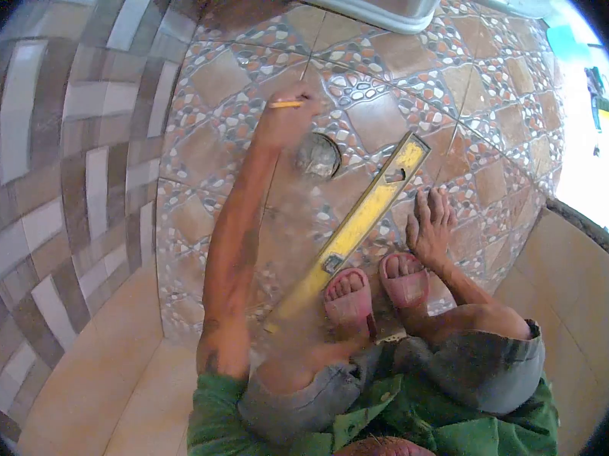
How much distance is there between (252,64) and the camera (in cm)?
33.2

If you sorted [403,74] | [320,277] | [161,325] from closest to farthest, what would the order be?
[403,74]
[320,277]
[161,325]

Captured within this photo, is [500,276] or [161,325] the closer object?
[500,276]

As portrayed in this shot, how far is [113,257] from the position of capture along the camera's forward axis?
0.334 m

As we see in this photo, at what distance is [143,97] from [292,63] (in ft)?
0.858

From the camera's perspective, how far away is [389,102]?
0.352m

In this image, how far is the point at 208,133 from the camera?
392mm

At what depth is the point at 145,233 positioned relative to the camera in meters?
0.440

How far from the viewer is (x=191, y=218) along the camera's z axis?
1.543 feet

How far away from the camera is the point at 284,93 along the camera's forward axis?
299 millimetres

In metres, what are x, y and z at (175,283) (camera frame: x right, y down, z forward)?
(-0.347, 0.150, 0.552)

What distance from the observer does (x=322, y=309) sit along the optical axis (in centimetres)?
54.5

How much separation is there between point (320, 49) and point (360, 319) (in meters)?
0.590

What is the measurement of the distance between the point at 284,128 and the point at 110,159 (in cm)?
27.5

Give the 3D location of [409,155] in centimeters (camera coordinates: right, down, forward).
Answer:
(19.0, -13.0, 37.9)

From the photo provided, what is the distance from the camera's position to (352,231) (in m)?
0.452

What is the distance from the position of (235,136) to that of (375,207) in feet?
0.954

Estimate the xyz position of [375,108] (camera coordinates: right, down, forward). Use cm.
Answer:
(12.5, -20.9, 36.1)

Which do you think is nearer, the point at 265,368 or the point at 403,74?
the point at 403,74

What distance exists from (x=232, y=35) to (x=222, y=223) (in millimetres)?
348

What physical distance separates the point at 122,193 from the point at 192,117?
0.637 ft

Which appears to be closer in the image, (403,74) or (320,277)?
(403,74)

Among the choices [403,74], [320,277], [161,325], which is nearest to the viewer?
[403,74]
